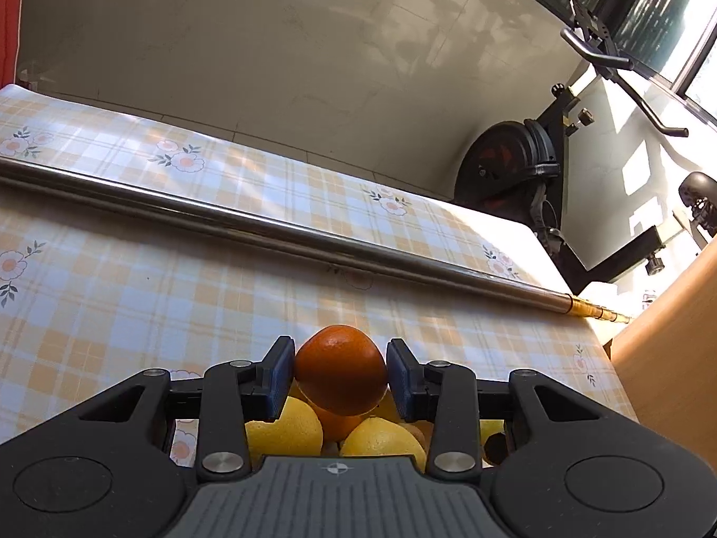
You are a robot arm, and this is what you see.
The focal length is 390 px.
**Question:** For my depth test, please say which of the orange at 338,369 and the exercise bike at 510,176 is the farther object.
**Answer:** exercise bike

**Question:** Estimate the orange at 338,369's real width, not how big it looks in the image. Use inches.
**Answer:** 1.2

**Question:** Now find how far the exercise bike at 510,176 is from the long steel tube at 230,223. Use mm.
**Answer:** 1122

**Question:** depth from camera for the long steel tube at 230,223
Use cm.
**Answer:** 34.0

